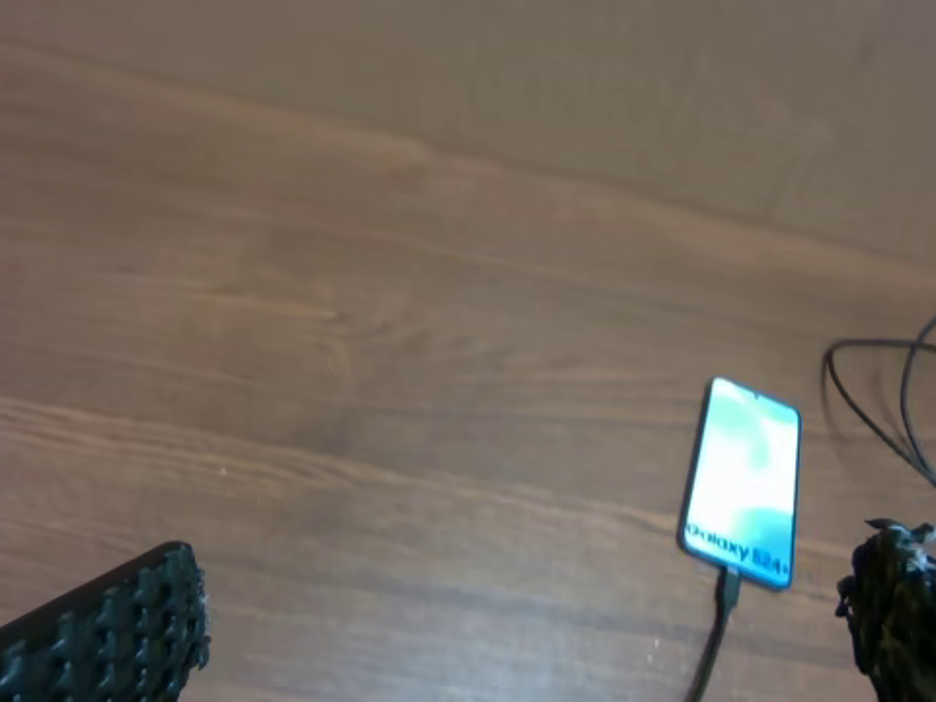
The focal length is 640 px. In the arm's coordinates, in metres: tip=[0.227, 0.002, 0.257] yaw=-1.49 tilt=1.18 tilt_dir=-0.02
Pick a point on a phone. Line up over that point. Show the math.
Phone: pixel (738, 513)
Where the gripper would land: below the picture
Offset right in the picture ≈ 0.223 m
Offset up in the picture ≈ 0.163 m
Picture right, in the arm's axes = (cos(yaw), sin(yaw)) = (cos(-1.49), sin(-1.49)) = (0.081, -0.997)
Picture up, in the arm's axes = (-sin(yaw), cos(yaw)) = (0.997, 0.081)
Move = offset right * picture right + offset up * picture up = 0.223 * (0.081, -0.997) + 0.163 * (0.997, 0.081) = (0.181, -0.209) m
New position = tip + move = (0.227, 0.002) + (0.181, -0.209) = (0.408, -0.207) m
Distance to move = sqrt(0.181^2 + (-0.209)^2) = 0.276 m
Already lined up (within 0.02 m)? 0.276 >= 0.02, so no
